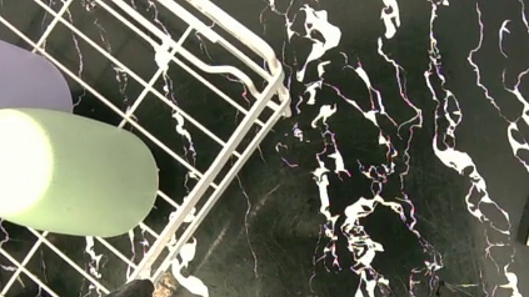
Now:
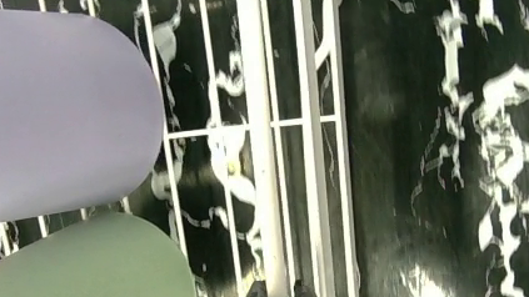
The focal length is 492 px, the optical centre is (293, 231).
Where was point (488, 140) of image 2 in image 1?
[351, 240]
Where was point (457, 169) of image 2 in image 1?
[335, 259]
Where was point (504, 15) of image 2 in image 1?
[350, 167]
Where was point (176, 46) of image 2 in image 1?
hidden
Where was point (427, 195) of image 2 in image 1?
[319, 277]
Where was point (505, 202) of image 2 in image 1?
[368, 278]
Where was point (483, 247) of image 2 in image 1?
out of view
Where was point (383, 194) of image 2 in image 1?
[291, 280]
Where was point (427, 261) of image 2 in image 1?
out of view
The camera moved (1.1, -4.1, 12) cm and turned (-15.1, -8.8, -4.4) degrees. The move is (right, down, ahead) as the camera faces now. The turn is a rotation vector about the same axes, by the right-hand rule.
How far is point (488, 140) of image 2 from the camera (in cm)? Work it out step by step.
Match in image 1: (351, 240)
Lens distortion: small
With the camera's turn undone = (351, 240) rotated by (15.1, 8.8, 4.4) degrees = (437, 114)
Disparity in x = 437 - 488 = -51 px
Pixels from centre = 437 - 293 = 144 px
Depth = (focal length * move right - pixels from centre * move ahead) / disparity = (492 * 1.1 - 144 * 12) / (-51) = (541.2 - 1728) / (-51) = -1186.8 / (-51) = 23.3 cm
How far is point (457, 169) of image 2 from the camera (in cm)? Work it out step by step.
Match in image 1: (335, 259)
Lens distortion: small
With the camera's turn undone = (335, 259) rotated by (15.1, 8.8, 4.4) degrees = (417, 133)
Disparity in x = 417 - 457 = -40 px
Pixels from centre = 417 - 293 = 124 px
Depth = (focal length * move right - pixels from centre * move ahead) / disparity = (492 * 1.1 - 124 * 12) / (-40) = (541.2 - 1488) / (-40) = -946.8 / (-40) = 23.7 cm
